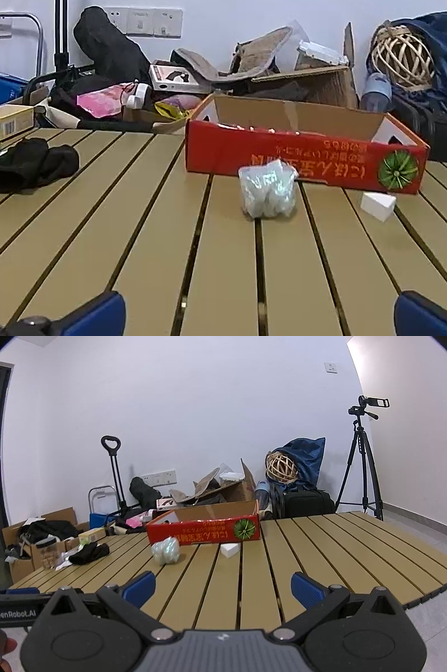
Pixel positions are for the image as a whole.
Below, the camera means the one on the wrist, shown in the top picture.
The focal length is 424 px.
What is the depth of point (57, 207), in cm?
43.0
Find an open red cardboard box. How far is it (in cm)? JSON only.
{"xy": [305, 154], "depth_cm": 55.6}
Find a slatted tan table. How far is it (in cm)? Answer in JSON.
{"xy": [95, 265], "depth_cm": 33.8}
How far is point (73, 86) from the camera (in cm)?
90.0
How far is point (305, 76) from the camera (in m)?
0.915
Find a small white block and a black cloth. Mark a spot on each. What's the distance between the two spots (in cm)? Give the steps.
Small white block: at (378, 205), depth: about 49.4 cm
Black cloth: at (30, 166), depth: about 45.9 cm
Offset in the image plane: about 42.3 cm
Depth offset = 49.4 - 45.9 = 3.5 cm
Total distance = sqrt(offset in the image plane^2 + depth offset^2) = sqrt(42.3^2 + 3.5^2) = 42.4 cm
